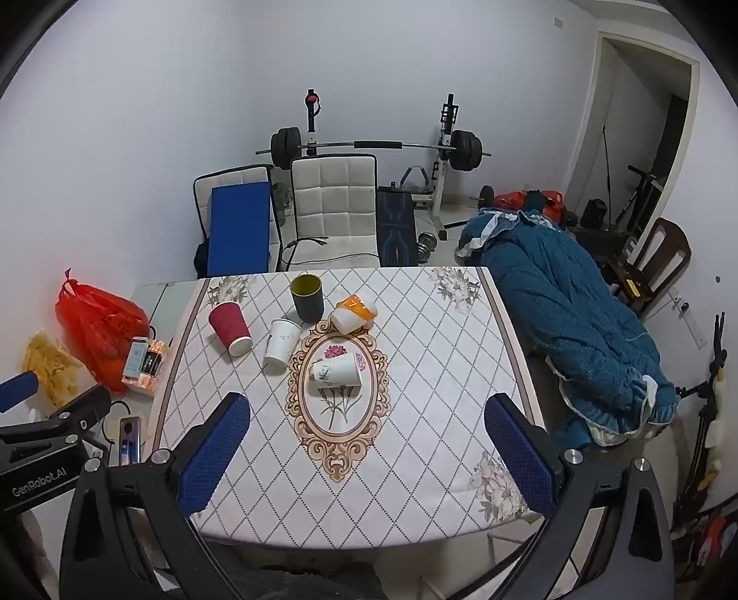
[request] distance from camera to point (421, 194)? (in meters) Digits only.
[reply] 2.380
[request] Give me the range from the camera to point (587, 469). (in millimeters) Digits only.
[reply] 58
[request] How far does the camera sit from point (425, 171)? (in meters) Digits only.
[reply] 2.244
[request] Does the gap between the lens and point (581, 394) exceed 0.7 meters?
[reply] Yes.
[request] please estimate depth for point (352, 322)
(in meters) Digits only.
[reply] 0.644
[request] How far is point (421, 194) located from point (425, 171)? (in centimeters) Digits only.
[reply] 21.9
